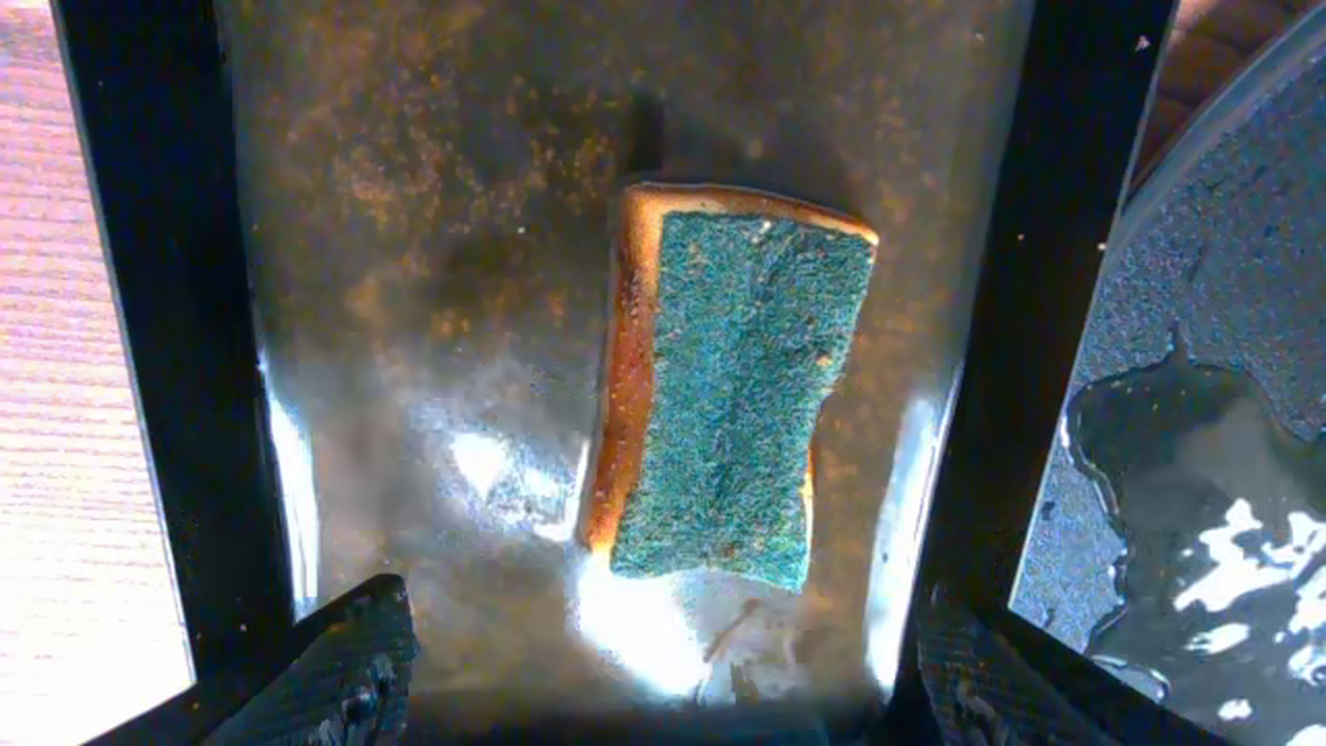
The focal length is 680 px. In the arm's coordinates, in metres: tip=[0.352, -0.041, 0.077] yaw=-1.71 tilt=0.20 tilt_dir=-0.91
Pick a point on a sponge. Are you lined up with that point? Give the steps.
Sponge: at (724, 384)
Where the gripper would land: (625, 440)
Gap right in the image ≈ 0.021 m
Gap up in the image ≈ 0.015 m
Image right, in the arm's axes = (cos(yaw), sin(yaw)) = (cos(-1.71), sin(-1.71)) = (-0.139, -0.990)
Image up, in the arm's axes = (-sin(yaw), cos(yaw)) = (0.990, -0.139)
Move = gap right * image right + gap up * image up = 0.021 * (-0.139, -0.990) + 0.015 * (0.990, -0.139) = (0.012, -0.023) m
Goal = tip + move = (0.352, -0.041) + (0.012, -0.023) = (0.364, -0.064) m
Length of the move = sqrt(0.012^2 + (-0.023)^2) = 0.026 m
Lined up (within 0.02 m)? 0.026 >= 0.02, so no
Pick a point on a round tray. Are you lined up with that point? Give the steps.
Round tray: at (1223, 415)
Where the gripper would land: (625, 440)
Gap right in the image ≈ 0.179 m
Gap up in the image ≈ -0.008 m (measured in the arm's xy plane; from this camera angle, the point appears above the landing spot)
Image right, in the arm's axes = (cos(yaw), sin(yaw)) = (cos(-1.71), sin(-1.71)) = (-0.139, -0.990)
Image up, in the arm's axes = (-sin(yaw), cos(yaw)) = (0.990, -0.139)
Move = gap right * image right + gap up * image up = 0.179 * (-0.139, -0.990) + (-0.008) * (0.990, -0.139) = (-0.033, -0.176) m
Goal = tip + move = (0.352, -0.041) + (-0.033, -0.176) = (0.319, -0.217) m
Length of the move = sqrt((-0.033)^2 + (-0.176)^2) = 0.179 m
Lined up (within 0.02 m)? 0.179 >= 0.02, so no
